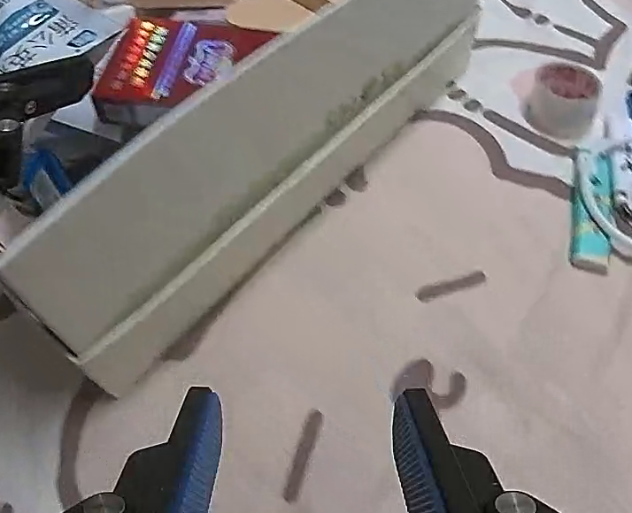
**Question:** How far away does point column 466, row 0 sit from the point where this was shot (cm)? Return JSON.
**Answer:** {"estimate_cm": 28.4}

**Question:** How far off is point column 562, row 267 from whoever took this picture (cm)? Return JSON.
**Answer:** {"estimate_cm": 24.8}

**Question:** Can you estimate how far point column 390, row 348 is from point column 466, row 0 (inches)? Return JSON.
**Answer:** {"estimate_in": 8.0}

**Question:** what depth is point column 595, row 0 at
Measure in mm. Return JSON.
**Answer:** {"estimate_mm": 370}

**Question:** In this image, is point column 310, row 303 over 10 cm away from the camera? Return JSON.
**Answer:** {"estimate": true}

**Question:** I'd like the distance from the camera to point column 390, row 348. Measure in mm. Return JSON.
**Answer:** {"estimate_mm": 234}

